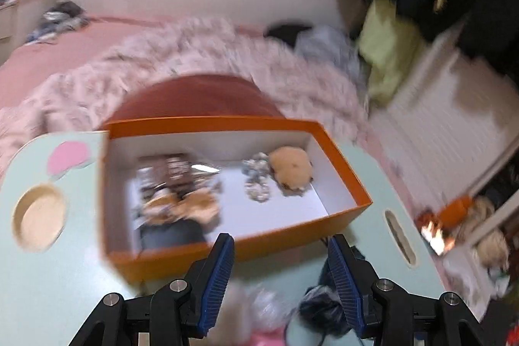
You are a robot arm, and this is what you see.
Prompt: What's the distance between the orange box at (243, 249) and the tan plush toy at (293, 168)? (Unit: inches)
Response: The straight-line distance between the orange box and the tan plush toy is 4.9 inches.

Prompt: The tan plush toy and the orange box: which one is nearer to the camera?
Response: In this photo, of the tan plush toy and the orange box, the one closer to the camera is the orange box.

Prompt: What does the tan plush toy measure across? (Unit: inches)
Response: From the image, the width of the tan plush toy is estimated at 2.0 inches.

